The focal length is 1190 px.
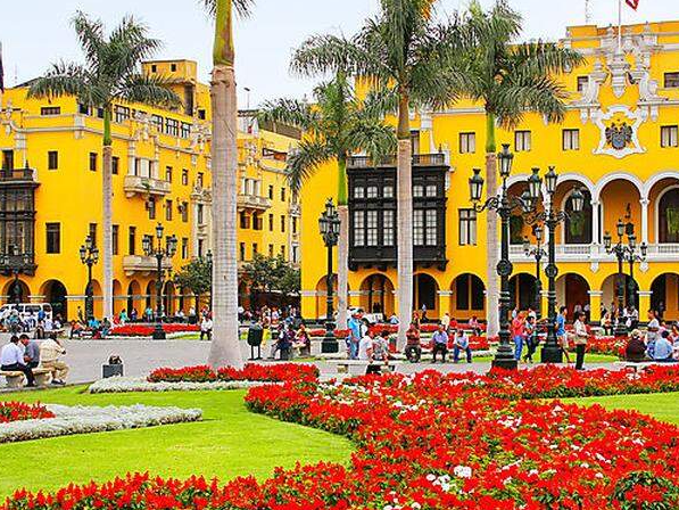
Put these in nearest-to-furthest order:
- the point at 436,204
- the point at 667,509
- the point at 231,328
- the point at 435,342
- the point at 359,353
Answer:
the point at 667,509 → the point at 231,328 → the point at 359,353 → the point at 435,342 → the point at 436,204

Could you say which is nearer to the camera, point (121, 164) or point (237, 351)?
point (237, 351)

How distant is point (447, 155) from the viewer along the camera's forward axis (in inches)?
2373

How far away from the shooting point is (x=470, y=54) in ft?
117

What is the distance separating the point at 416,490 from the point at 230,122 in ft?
49.2

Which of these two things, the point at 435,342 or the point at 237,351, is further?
the point at 435,342

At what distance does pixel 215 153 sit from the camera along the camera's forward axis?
23.7 m

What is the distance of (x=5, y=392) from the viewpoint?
927 inches

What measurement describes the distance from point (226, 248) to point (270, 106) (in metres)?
23.0

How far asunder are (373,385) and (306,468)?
9.20 meters

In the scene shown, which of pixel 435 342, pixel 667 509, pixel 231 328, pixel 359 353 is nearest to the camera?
pixel 667 509

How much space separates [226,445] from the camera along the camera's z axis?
14654 mm

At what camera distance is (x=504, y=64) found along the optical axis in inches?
1580

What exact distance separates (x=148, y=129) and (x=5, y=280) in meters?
12.5

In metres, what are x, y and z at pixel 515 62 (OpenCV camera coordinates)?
(5.98, -6.54, 40.24)

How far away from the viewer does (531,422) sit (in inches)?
574

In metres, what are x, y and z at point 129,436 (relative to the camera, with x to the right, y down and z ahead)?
(-2.76, 2.38, 15.69)

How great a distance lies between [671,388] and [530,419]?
8853 millimetres

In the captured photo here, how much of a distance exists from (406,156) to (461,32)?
13.1 ft

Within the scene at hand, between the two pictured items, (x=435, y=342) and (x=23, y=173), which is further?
(x=23, y=173)

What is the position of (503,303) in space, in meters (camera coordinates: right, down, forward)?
(4.21, 1.24, 30.36)

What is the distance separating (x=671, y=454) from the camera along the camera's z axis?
440 inches

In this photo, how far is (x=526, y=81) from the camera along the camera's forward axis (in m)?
40.0
